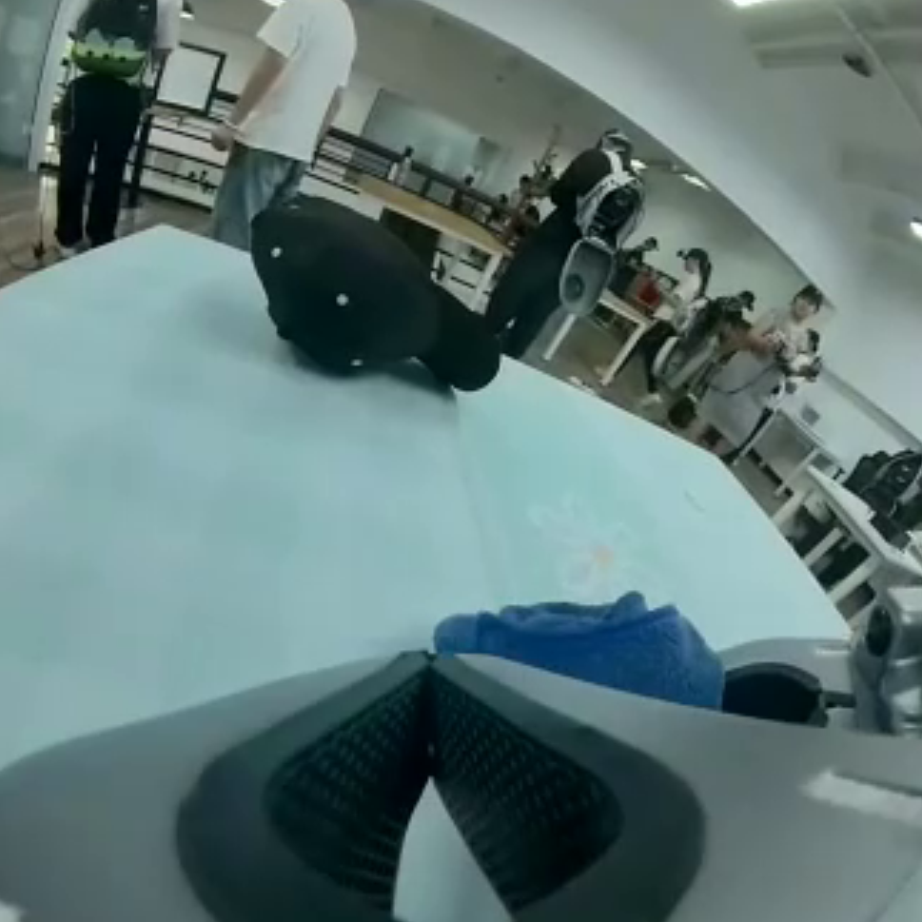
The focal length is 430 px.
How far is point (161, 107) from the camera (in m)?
2.049
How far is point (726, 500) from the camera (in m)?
0.671
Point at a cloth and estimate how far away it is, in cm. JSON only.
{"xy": [632, 649], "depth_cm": 13.6}
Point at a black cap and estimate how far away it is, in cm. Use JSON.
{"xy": [352, 298], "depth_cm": 33.0}
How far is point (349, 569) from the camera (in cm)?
24.2
